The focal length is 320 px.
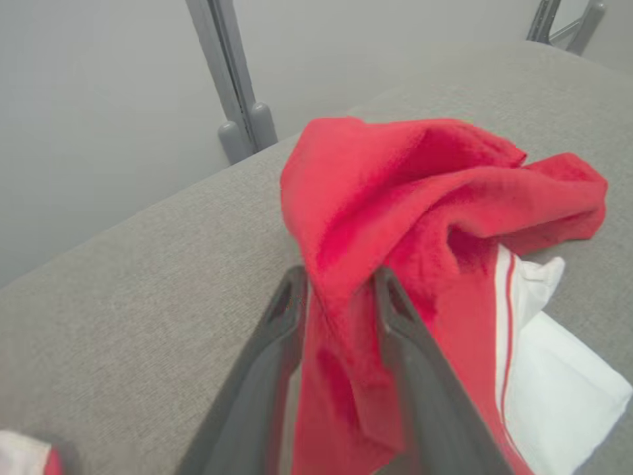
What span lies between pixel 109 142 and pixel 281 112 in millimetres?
301

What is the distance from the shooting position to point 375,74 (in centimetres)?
71.6

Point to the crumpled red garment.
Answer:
[446, 192]

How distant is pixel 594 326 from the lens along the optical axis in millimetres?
209

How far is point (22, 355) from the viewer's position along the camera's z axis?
0.776ft

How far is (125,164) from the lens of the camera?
20.72 inches

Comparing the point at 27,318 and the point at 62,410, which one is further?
the point at 27,318

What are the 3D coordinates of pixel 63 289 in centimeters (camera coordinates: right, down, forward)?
(-20.0, 4.2, 27.1)

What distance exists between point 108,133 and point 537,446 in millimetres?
586

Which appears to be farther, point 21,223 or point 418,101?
point 21,223

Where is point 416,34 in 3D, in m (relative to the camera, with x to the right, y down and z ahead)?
(0.225, -0.459, 0.700)

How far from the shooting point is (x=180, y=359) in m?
0.218

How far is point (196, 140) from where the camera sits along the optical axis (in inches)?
22.50

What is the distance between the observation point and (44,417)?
0.206m

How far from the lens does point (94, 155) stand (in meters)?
0.489

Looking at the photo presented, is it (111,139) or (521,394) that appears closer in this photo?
(521,394)

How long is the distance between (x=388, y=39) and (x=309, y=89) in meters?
0.208

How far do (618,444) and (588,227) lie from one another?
153 millimetres
